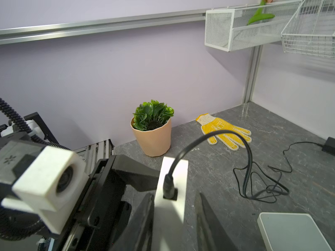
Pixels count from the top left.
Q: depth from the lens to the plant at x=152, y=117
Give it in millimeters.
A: 461 mm from the camera.
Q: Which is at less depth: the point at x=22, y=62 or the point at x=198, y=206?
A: I'd say the point at x=198, y=206.
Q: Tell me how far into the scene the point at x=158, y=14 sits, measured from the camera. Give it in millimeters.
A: About 431 mm from the camera.
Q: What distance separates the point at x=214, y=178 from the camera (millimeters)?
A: Somewhere near 411 mm.
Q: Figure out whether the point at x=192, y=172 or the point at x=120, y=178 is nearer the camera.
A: Going with the point at x=120, y=178.
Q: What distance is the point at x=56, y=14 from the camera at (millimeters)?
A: The point at x=56, y=14 sits about 380 mm away.
